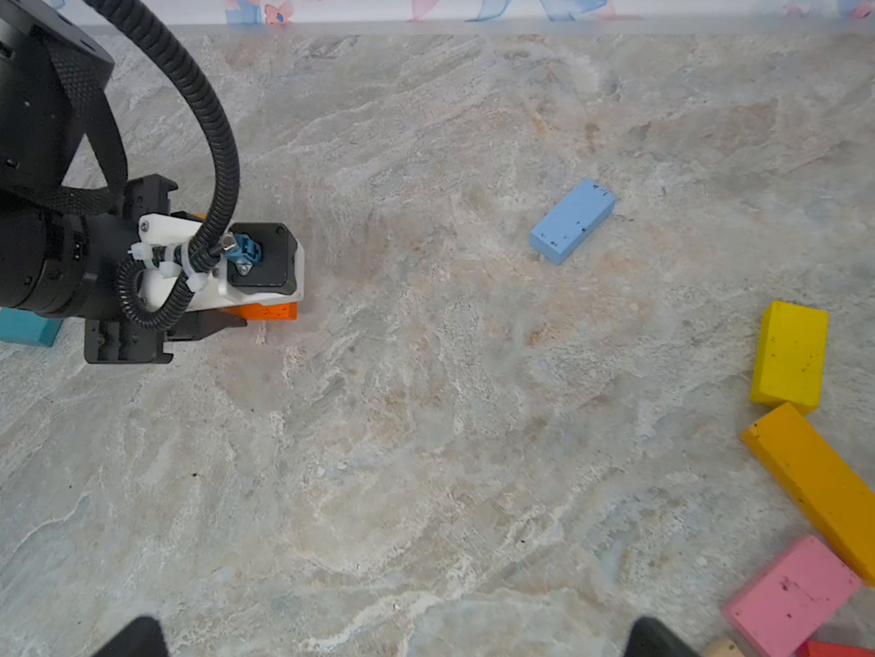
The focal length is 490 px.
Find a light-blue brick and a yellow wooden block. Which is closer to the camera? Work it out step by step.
Light-blue brick: at (587, 204), depth ≈ 36.8 cm
Yellow wooden block: at (873, 543), depth ≈ 25.7 cm
Compare the depths: 25.7 < 36.8
Closer: yellow wooden block
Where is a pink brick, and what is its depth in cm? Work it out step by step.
Location: (791, 597)
Edge pixels: (748, 640), (835, 555)
Span in the image = √((835 - 748)² + (640 - 555)²) = 122 px
True span ≈ 6.4 cm
Distance from the camera = focal length × true span / span in the image = 490 × 6.4 / 122 = 25.7 cm
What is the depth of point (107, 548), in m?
0.36
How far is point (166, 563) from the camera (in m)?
0.34
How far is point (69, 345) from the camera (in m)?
0.44
